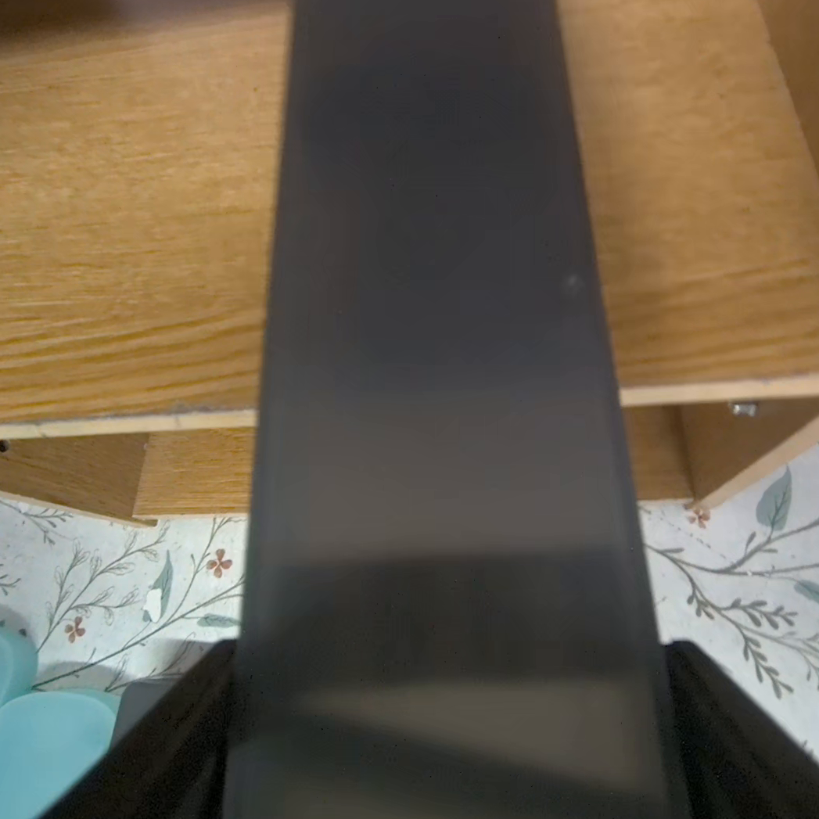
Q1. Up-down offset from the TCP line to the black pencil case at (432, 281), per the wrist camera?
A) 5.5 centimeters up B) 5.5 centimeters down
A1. A)

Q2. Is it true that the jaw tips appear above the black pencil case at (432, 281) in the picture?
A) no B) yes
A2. A)

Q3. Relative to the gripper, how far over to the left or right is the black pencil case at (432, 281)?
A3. 0.5 centimeters to the left

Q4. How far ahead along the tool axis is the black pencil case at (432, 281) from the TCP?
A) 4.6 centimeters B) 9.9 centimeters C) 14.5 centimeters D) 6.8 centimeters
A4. A)

